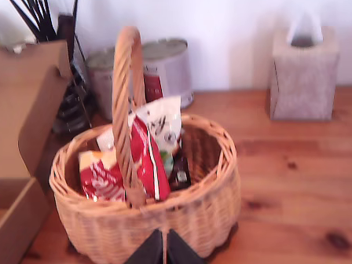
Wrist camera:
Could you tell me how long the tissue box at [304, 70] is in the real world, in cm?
Approx. 17.6 cm
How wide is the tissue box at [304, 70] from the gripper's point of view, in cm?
Approx. 9.7 cm
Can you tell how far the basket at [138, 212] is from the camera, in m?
Approx. 0.334 m
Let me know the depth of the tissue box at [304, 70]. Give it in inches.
Approx. 21.8 in
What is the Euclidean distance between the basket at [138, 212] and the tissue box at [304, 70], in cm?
Approx. 38.0 cm
